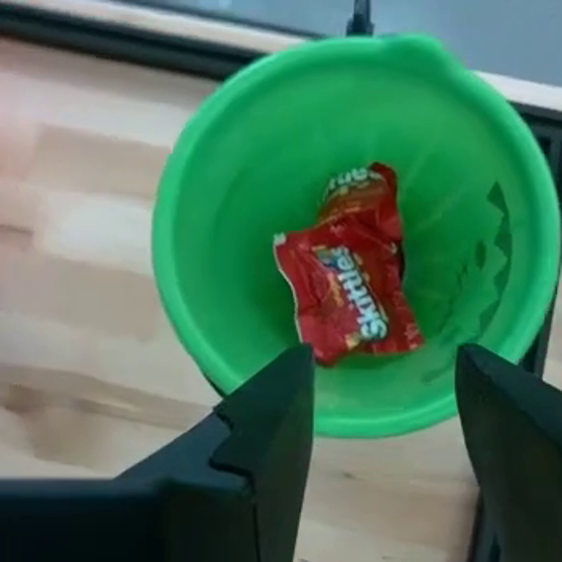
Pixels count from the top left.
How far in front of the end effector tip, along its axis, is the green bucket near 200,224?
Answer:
13.7cm ahead.
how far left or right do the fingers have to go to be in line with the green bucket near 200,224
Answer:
7.9cm left, roughly.
